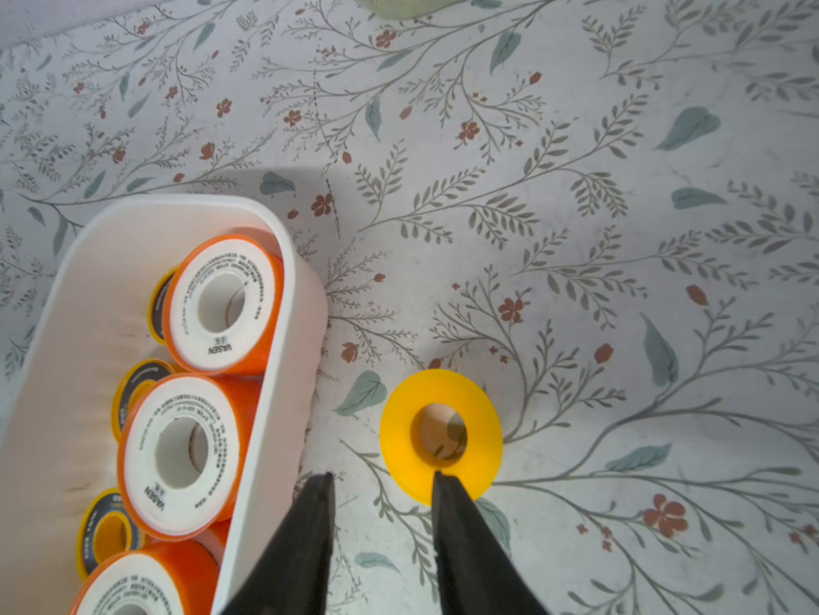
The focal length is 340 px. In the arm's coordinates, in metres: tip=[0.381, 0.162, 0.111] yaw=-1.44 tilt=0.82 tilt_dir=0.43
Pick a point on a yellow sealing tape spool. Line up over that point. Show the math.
Yellow sealing tape spool: pixel (428, 387)
Spot straight below the gripper: (429, 465)
Error right in the image ≈ 0.000 m
Error up in the image ≈ 0.033 m
Image right, in the arm's axes = (cos(yaw), sin(yaw)) = (cos(-1.44), sin(-1.44)) = (0.130, -0.991)
Image up, in the arm's axes = (-sin(yaw), cos(yaw)) = (0.991, 0.130)
Move = error right * image right + error up * image up = 0.000 * (0.130, -0.991) + 0.033 * (0.991, 0.130) = (0.033, 0.004) m
New position = tip + move = (0.381, 0.162) + (0.033, 0.004) = (0.414, 0.166) m
Length of the move = sqrt(0.033^2 + 0.004^2) = 0.033 m
Lined up already (within 0.02 m)? 0.033 >= 0.02, so no
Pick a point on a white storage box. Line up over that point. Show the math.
White storage box: pixel (15, 573)
Spot straight below the gripper: (429, 465)
Error right in the image ≈ -0.226 m
Error up in the image ≈ -0.057 m
Image right, in the arm's axes = (cos(yaw), sin(yaw)) = (cos(-1.44), sin(-1.44)) = (0.130, -0.991)
Image up, in the arm's axes = (-sin(yaw), cos(yaw)) = (0.991, 0.130)
Move = error right * image right + error up * image up = -0.226 * (0.130, -0.991) + (-0.057) * (0.991, 0.130) = (-0.086, 0.217) m
New position = tip + move = (0.381, 0.162) + (-0.086, 0.217) = (0.295, 0.379) m
Length of the move = sqrt((-0.086)^2 + 0.217^2) = 0.233 m
Lined up already (within 0.02 m)? 0.233 >= 0.02, so no
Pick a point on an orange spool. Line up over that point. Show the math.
Orange spool: pixel (227, 283)
Spot straight below the gripper: (429, 465)
Error right in the image ≈ -0.108 m
Error up in the image ≈ 0.087 m
Image right, in the arm's axes = (cos(yaw), sin(yaw)) = (cos(-1.44), sin(-1.44)) = (0.130, -0.991)
Image up, in the arm's axes = (-sin(yaw), cos(yaw)) = (0.991, 0.130)
Move = error right * image right + error up * image up = -0.108 * (0.130, -0.991) + 0.087 * (0.991, 0.130) = (0.072, 0.118) m
New position = tip + move = (0.381, 0.162) + (0.072, 0.118) = (0.453, 0.280) m
Length of the move = sqrt(0.072^2 + 0.118^2) = 0.138 m
Lined up already (within 0.02 m)? 0.138 >= 0.02, so no
